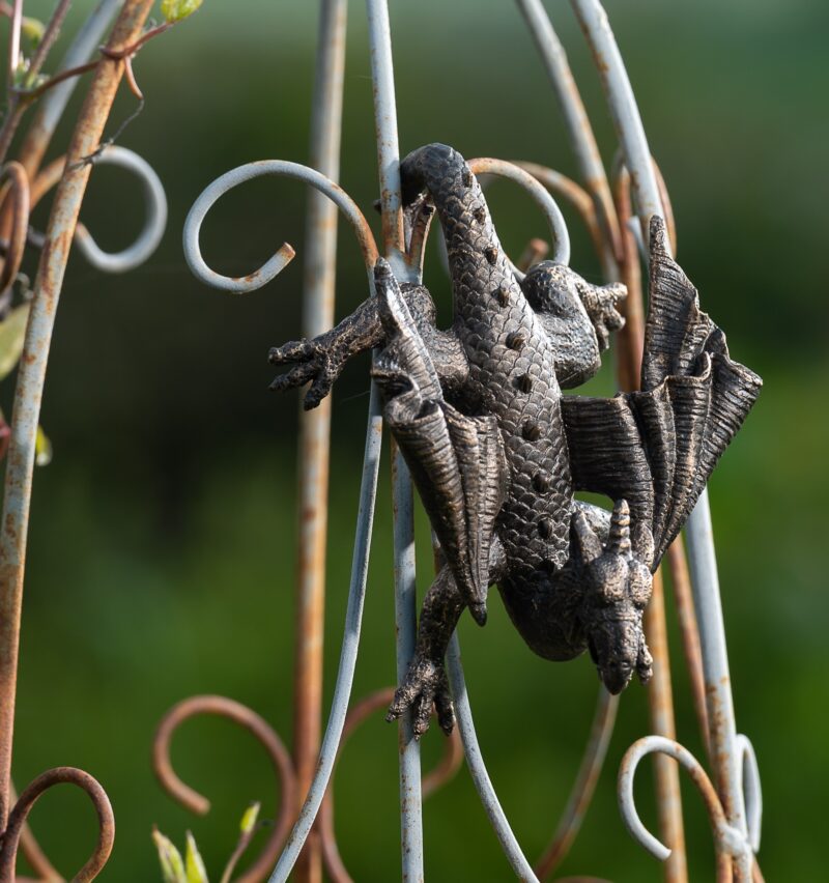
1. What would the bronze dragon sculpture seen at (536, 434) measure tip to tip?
6.7 inches
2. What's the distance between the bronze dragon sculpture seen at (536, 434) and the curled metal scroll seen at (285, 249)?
3.7 inches
